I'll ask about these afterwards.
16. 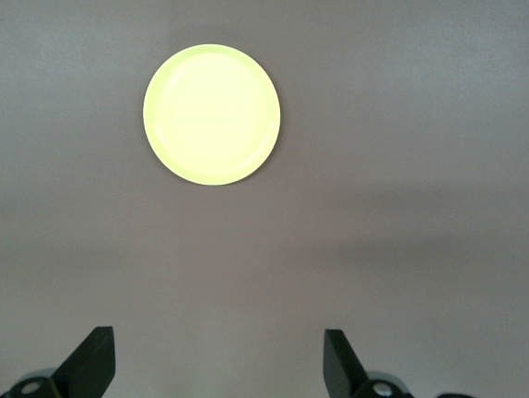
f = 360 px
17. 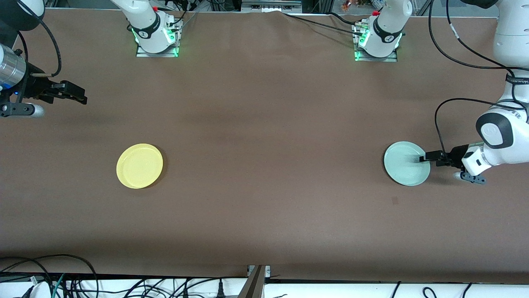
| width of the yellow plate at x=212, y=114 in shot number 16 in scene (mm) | 187 |
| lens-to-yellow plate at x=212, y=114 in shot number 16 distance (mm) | 495 |
